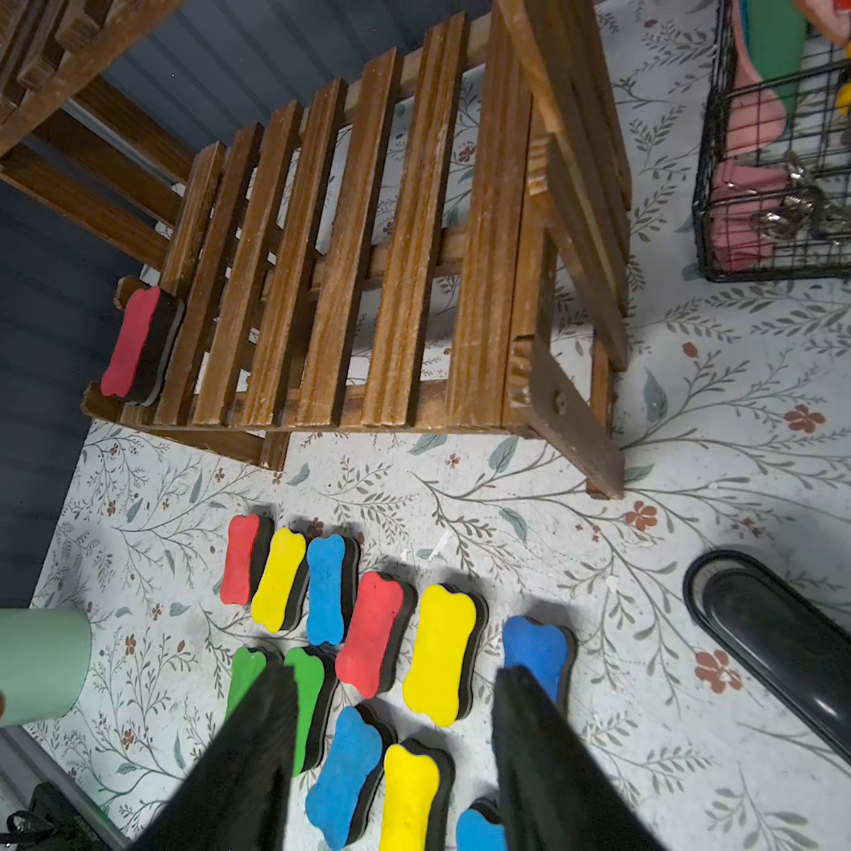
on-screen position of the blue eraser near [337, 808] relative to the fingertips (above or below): below
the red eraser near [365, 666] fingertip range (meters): 0.244
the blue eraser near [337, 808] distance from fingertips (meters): 0.273
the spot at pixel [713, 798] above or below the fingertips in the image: below
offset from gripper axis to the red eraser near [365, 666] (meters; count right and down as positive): -0.023, 0.190
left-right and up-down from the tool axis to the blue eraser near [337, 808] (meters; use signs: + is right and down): -0.039, 0.250
